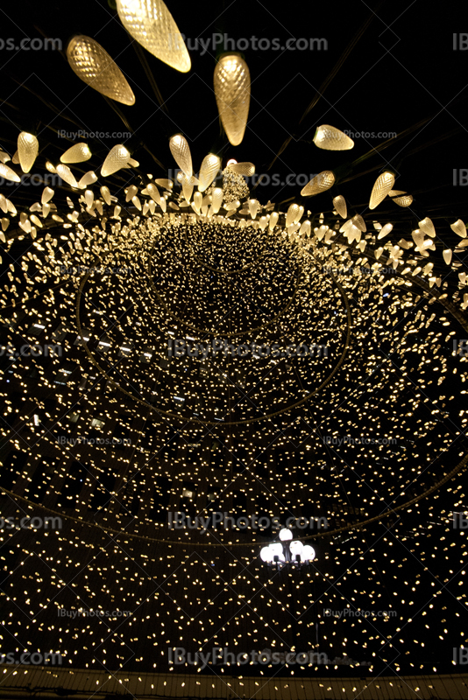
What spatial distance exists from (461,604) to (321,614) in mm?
2629

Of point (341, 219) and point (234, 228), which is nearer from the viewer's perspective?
point (341, 219)

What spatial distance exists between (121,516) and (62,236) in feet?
18.5

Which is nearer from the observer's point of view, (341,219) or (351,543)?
(341,219)

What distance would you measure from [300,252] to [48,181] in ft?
8.86

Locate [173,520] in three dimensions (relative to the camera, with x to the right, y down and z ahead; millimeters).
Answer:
(-1309, 3718, 7227)

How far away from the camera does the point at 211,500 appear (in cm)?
731

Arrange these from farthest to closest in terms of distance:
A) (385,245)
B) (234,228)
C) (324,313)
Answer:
(324,313)
(234,228)
(385,245)

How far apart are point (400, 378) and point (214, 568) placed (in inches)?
216

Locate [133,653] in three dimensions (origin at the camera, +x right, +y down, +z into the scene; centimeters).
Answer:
(-178, 538, 587)

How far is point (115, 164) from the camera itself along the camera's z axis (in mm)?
1658

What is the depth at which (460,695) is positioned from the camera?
543 centimetres

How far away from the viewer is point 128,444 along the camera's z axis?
24.2ft

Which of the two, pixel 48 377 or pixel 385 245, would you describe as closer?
pixel 385 245

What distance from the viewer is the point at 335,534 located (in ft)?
19.6

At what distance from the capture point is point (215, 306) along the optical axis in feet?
18.9

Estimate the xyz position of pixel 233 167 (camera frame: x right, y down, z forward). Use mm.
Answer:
(-3, -1150, 2086)

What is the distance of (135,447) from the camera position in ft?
24.0

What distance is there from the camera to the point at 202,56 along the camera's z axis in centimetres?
188

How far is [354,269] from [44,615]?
7745 millimetres

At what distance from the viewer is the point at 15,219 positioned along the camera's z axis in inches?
139

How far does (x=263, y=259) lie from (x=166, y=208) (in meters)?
1.77

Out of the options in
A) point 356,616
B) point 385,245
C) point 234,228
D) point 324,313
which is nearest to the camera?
point 385,245
